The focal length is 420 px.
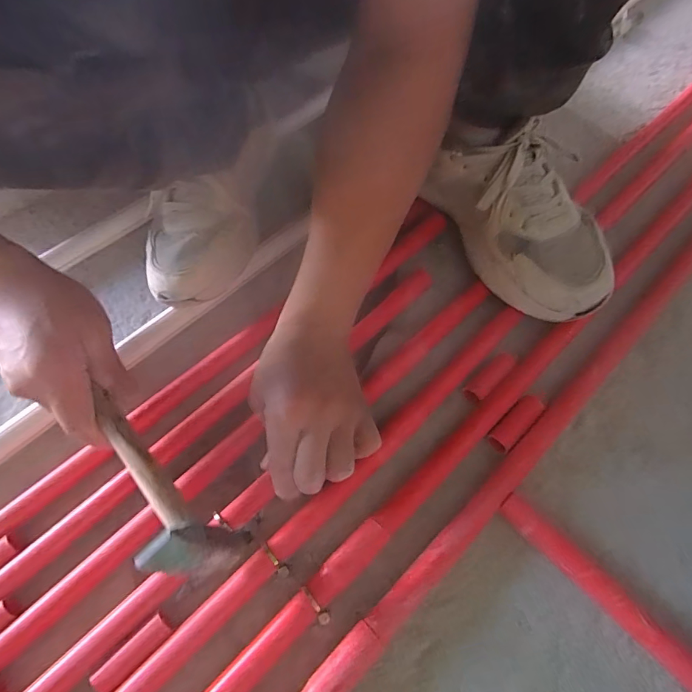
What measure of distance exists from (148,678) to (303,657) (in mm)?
105

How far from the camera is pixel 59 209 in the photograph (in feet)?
1.696

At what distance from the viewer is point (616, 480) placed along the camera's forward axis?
1.143 ft

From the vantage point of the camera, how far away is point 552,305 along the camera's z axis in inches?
14.97

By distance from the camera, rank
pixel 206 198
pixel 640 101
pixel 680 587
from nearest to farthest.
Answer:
1. pixel 680 587
2. pixel 206 198
3. pixel 640 101

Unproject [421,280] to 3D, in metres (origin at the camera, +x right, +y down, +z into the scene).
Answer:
(0.075, -0.065, 0.421)

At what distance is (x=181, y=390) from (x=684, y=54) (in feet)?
2.928

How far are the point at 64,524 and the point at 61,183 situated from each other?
260 millimetres

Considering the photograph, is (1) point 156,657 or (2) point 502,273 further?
(2) point 502,273

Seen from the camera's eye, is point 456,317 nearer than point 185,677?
No

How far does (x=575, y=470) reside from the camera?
1.160 ft

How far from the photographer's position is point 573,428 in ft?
1.208

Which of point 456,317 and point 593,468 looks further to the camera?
point 456,317

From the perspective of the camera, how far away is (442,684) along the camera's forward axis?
28.8cm

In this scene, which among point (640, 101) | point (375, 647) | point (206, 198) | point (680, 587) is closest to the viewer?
point (375, 647)

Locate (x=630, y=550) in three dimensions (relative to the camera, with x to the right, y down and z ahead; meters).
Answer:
(0.218, 0.157, 0.323)

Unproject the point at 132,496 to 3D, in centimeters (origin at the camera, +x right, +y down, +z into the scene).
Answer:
(-17.6, 12.4, 34.8)

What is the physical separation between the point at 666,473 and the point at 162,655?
1.344 ft

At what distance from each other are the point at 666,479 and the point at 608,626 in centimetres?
12.6

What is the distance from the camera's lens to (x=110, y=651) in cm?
29.5

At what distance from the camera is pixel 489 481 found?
12.96 inches

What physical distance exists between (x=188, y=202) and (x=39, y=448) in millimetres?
268

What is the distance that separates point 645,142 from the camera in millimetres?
558
